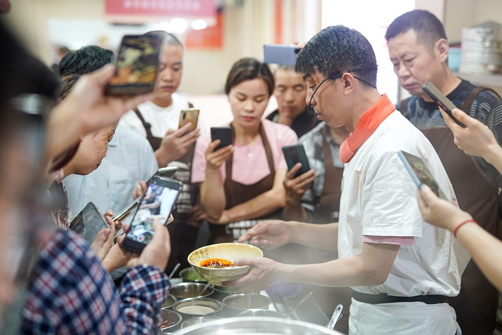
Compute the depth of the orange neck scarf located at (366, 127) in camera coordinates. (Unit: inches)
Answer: 57.9
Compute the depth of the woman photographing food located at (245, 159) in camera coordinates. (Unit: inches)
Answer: 88.9
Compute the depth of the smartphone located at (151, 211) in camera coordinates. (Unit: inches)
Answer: 49.7
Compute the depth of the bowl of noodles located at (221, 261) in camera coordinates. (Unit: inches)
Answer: 63.1
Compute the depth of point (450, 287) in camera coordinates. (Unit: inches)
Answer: 57.3
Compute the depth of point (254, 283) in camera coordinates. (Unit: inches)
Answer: 58.3
